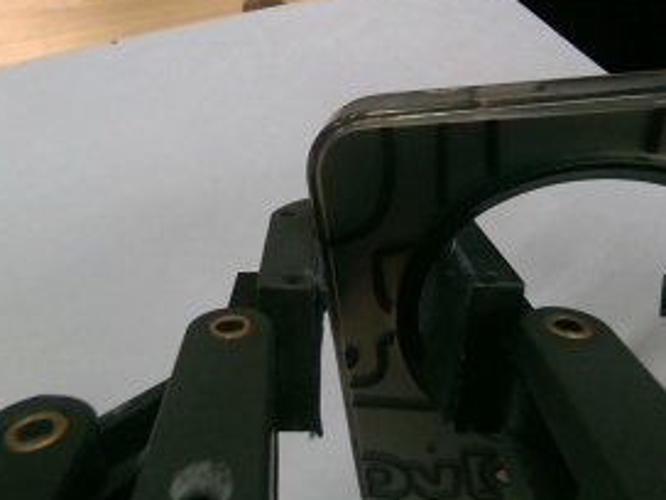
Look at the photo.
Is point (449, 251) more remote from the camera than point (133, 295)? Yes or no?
no
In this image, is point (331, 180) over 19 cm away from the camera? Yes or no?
no
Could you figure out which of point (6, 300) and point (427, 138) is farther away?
point (6, 300)
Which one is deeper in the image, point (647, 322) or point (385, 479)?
point (647, 322)
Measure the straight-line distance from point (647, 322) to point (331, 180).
32.5 cm
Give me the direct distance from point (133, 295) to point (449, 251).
20.0 cm
